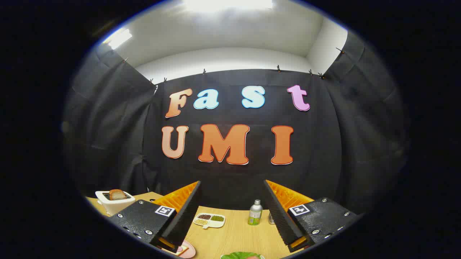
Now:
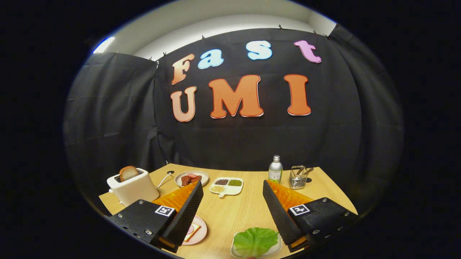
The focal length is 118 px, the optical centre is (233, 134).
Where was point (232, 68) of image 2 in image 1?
[225, 114]
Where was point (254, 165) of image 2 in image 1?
[236, 206]
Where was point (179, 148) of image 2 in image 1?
[162, 180]
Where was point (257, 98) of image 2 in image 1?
[244, 148]
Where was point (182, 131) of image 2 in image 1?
[168, 166]
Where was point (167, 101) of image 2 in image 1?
[157, 132]
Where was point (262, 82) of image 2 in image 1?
[250, 133]
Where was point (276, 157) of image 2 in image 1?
[257, 201]
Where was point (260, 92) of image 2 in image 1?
[247, 143]
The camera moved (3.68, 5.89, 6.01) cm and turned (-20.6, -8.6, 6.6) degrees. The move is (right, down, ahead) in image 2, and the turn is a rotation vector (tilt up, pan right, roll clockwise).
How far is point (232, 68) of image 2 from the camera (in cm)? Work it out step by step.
Match in image 1: (225, 114)
Lens distortion: too large to triangulate
Depth ≈ 74.3 cm
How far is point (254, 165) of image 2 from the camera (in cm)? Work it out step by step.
Match in image 1: (236, 206)
Lens distortion: too large to triangulate
Depth ≈ 78.7 cm
